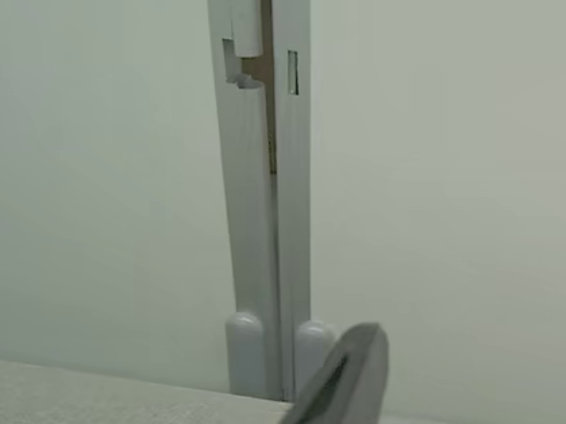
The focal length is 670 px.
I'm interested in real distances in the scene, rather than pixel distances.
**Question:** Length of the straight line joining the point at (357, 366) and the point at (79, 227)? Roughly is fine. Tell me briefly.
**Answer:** I'd say 658 mm.

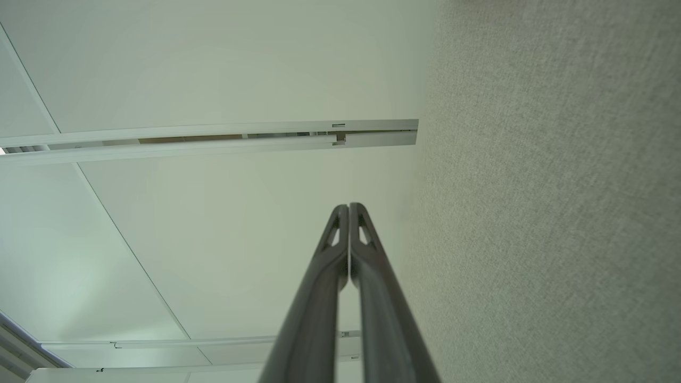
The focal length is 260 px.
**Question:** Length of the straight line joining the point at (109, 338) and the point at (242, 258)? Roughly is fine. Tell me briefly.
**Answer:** I'd say 863 mm.

